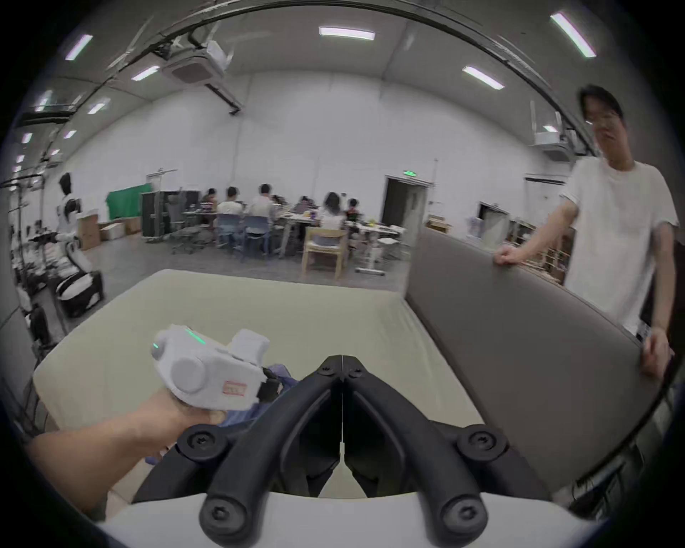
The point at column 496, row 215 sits 21.7 feet from the camera.
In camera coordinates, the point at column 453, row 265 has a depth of 2.8 feet.
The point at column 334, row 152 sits 17.2 feet from the camera.
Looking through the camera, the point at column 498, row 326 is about 1.7 feet away.
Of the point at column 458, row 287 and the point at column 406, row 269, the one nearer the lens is the point at column 458, row 287.
